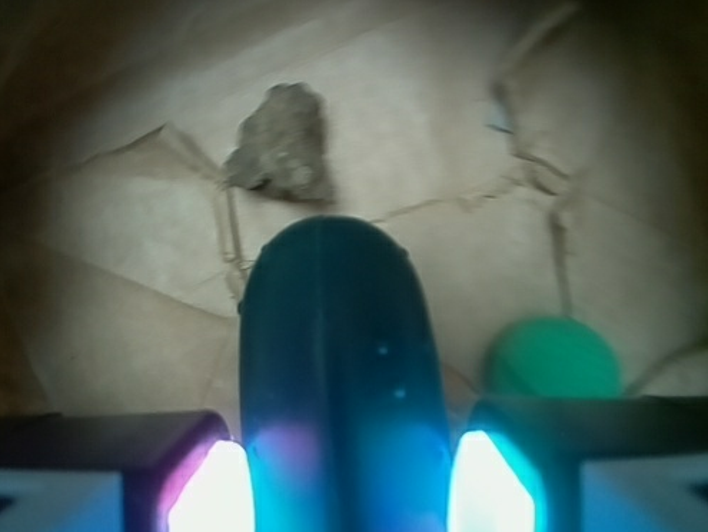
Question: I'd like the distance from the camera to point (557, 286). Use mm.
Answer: 169 mm

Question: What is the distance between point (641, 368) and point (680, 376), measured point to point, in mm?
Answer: 16 mm

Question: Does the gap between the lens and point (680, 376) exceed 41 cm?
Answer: no

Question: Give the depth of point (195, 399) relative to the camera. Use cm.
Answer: 16.5 cm

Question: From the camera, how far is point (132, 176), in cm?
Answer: 15.7 cm

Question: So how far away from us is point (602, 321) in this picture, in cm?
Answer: 17.0 cm

